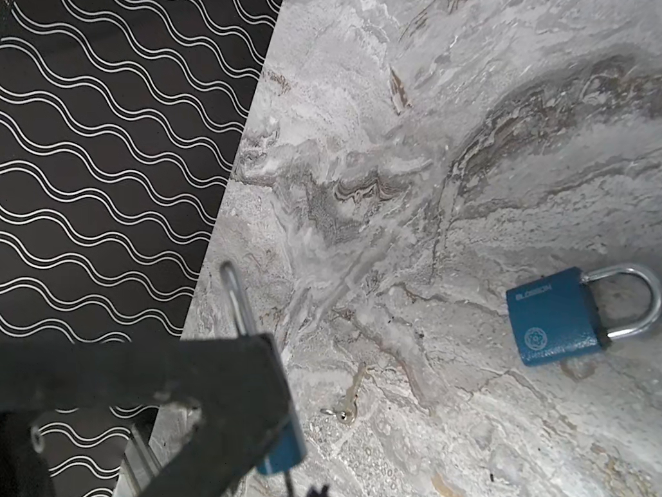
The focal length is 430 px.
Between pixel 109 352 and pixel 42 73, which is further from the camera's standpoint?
pixel 42 73

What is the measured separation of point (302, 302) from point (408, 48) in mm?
219

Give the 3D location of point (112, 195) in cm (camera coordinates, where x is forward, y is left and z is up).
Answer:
(55.8, 29.0, 6.5)

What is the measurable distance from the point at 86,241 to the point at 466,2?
49.1 centimetres

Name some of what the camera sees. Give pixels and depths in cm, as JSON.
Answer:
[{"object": "thin key", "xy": [291, 488], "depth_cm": 9.3}, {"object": "loose key", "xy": [348, 414], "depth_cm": 30.2}]

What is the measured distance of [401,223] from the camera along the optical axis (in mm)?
319

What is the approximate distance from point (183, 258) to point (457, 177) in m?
0.449

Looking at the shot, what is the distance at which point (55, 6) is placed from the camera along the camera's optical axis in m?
0.509

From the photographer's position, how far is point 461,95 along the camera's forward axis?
0.312 metres

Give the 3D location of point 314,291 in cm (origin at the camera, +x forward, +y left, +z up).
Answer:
(37.4, 1.6, -3.6)

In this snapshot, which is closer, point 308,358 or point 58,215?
point 308,358

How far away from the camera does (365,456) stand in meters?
0.280

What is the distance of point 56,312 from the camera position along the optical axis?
0.524 meters

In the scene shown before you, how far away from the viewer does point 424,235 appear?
30.0cm

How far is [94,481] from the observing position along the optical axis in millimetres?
566

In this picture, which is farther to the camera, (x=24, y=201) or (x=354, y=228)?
(x=24, y=201)

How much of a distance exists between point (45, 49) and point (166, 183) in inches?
7.79

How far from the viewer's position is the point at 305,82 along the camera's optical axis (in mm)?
495
